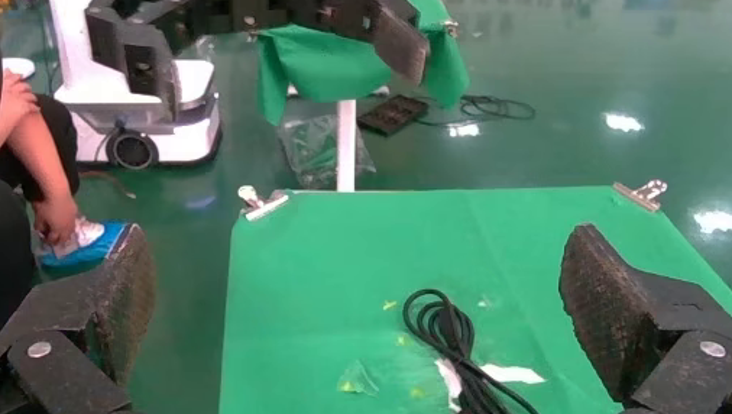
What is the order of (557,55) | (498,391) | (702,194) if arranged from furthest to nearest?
(557,55)
(702,194)
(498,391)

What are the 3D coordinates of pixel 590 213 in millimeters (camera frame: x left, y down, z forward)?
(-307, 9, 894)

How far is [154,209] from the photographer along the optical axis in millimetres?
2179

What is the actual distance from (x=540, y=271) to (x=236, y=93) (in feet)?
7.927

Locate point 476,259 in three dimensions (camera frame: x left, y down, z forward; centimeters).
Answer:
(-13.6, 6.6, 80.2)

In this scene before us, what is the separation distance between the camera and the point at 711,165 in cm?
233.5

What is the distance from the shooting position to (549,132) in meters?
2.522

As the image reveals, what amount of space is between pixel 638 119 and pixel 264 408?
2.393 metres

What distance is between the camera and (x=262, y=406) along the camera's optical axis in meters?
0.607

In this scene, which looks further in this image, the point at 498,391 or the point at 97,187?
the point at 97,187

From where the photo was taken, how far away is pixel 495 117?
2.620m

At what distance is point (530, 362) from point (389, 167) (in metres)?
1.666

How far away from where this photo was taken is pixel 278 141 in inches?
102.22

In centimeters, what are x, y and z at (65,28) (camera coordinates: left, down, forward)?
(104.8, -62.4, 211.0)

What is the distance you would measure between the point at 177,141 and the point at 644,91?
78.19 inches

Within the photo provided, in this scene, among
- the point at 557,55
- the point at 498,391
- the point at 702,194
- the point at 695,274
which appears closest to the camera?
the point at 498,391

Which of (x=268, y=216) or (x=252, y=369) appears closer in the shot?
(x=252, y=369)

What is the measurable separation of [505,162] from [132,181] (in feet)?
4.536

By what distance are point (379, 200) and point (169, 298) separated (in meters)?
1.129

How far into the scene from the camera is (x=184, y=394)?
155.4 cm

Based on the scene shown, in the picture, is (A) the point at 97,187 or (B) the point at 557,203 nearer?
(B) the point at 557,203

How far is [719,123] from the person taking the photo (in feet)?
8.477

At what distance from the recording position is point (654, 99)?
2752mm
